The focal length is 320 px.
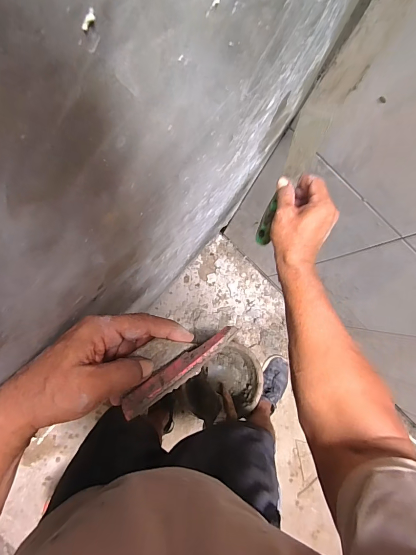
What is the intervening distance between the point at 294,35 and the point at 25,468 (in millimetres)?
1500

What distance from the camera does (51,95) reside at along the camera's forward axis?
89mm

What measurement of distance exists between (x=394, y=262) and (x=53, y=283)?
0.58m

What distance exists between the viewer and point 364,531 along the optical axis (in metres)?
0.23

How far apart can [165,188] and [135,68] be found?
0.421ft

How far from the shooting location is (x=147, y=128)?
5.89 inches

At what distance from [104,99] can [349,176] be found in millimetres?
473

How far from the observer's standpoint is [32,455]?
1.20 meters

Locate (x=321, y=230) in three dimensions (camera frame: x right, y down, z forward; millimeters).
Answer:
(153, -63, 436)

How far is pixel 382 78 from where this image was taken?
1.128 ft

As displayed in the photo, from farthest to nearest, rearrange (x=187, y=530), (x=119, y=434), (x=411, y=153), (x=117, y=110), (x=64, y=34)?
(x=119, y=434) > (x=411, y=153) > (x=187, y=530) > (x=117, y=110) > (x=64, y=34)

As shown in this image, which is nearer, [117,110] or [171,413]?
[117,110]

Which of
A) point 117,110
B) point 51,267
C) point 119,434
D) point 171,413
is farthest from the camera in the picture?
point 171,413

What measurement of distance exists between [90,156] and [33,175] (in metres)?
0.03

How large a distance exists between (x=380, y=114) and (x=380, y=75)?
0.04 metres

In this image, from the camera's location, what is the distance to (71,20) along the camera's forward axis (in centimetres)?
7.8

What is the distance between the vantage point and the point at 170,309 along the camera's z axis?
130.7cm

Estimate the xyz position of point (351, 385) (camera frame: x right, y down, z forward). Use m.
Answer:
(0.159, 0.120, 0.358)

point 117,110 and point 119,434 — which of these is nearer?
point 117,110

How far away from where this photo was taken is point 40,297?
19.3 centimetres

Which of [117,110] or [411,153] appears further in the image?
[411,153]

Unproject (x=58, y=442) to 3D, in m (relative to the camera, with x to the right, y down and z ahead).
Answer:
(-0.573, 0.630, 1.240)

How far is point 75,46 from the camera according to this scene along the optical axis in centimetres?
8.4
